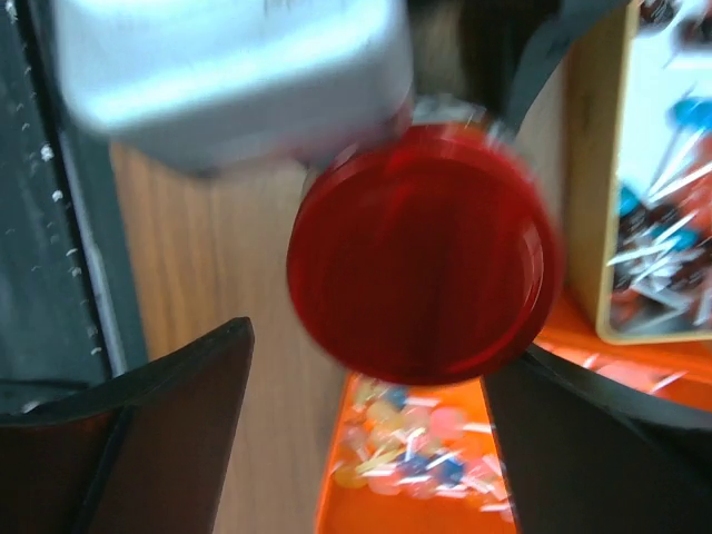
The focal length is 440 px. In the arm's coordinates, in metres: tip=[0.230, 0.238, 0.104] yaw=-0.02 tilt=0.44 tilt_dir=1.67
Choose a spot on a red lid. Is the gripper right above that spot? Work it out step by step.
Red lid: pixel (426, 266)
Where the gripper would land: (372, 231)
Gap right in the image ≈ 0.017 m
Gap up in the image ≈ 0.041 m, ignoring height (the point only appears below the landing spot because of the viewpoint)
Image right, in the arm's axes = (cos(yaw), sin(yaw)) = (cos(-0.02), sin(-0.02)) = (1.000, -0.020)
Image up, in the arm's axes = (-sin(yaw), cos(yaw)) = (0.020, 1.000)
Move = gap right × image right + gap up × image up = 0.017 × (1.000, -0.020) + 0.041 × (0.020, 1.000) = (0.018, 0.041) m
New position = tip + move = (0.230, 0.238) + (0.018, 0.041) = (0.248, 0.279) m
Length of the move = √(0.018² + 0.041²) = 0.045 m
Lined up (within 0.02 m)? 0.045 ≥ 0.02, so no
